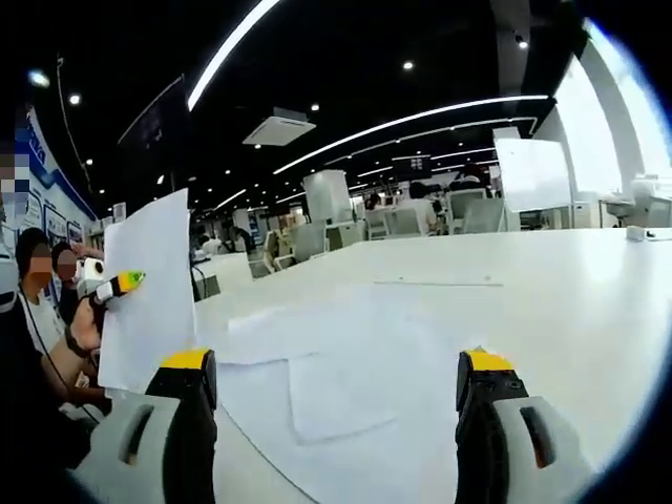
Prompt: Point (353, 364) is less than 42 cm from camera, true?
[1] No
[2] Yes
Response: 2

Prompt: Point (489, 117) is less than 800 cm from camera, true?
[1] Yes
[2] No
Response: 1

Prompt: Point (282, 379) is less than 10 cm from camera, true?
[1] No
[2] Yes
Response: 1

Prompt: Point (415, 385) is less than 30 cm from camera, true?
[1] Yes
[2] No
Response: 1

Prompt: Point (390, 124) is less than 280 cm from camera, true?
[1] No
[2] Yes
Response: 1

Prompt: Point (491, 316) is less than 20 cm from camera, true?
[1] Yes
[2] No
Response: 2

